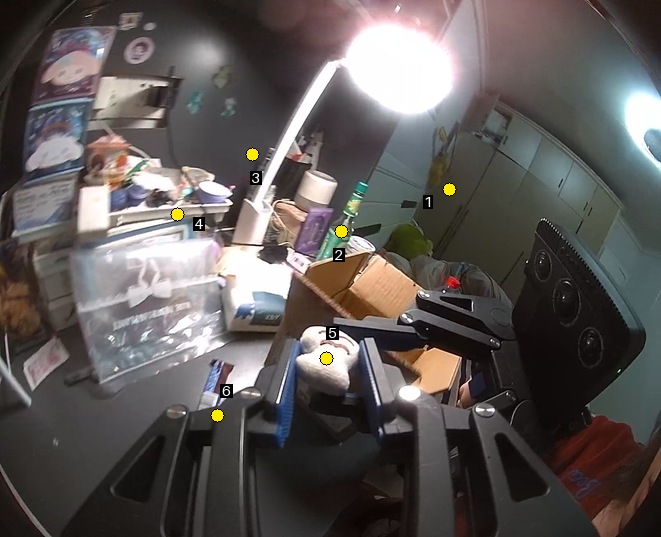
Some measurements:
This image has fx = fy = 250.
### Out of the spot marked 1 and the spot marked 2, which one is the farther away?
The spot marked 1.

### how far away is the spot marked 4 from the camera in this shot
Roughly 29.8 cm.

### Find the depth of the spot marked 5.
Roughly 10.6 cm.

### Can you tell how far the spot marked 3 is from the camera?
Roughly 53.5 cm.

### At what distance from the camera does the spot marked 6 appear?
Roughly 6.7 cm.

